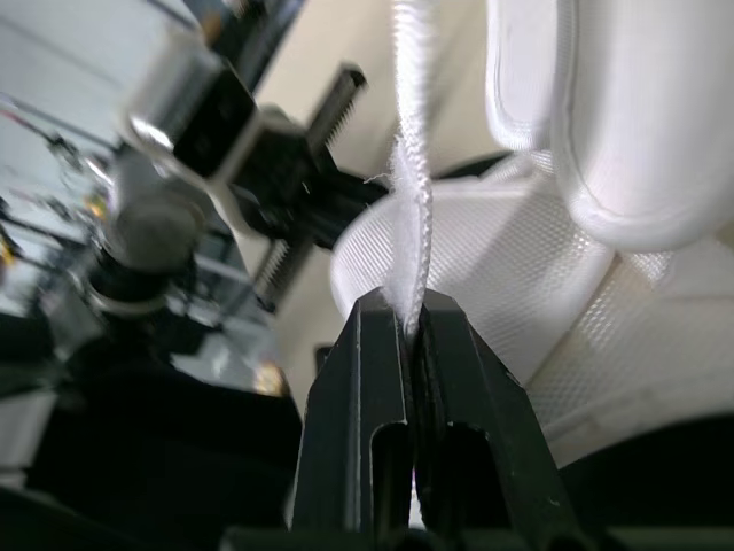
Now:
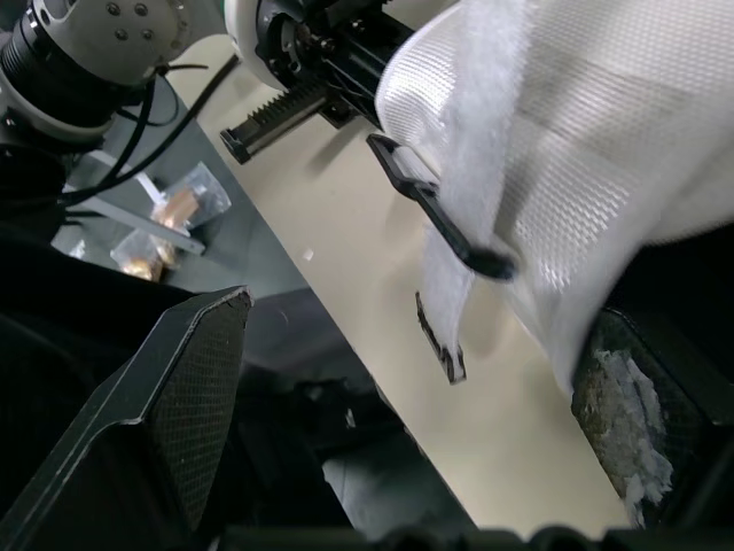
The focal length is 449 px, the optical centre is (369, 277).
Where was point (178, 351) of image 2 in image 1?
on the gripper
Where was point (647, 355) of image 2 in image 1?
on the gripper
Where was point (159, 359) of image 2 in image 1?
on the gripper
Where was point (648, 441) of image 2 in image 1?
on the gripper
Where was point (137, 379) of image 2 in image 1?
on the gripper
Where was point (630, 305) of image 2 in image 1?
on the gripper
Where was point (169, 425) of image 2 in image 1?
on the gripper
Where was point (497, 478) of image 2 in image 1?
out of view
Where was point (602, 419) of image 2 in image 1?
on the gripper
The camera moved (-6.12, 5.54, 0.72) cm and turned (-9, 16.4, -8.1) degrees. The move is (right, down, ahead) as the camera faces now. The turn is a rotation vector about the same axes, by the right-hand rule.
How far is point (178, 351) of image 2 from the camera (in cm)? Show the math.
In image 1: it moves with the camera, so can't triangulate
Depth by eye: about 6.8 cm
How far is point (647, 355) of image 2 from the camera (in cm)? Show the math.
In image 1: it moves with the camera, so can't triangulate
Depth by eye: about 6.5 cm
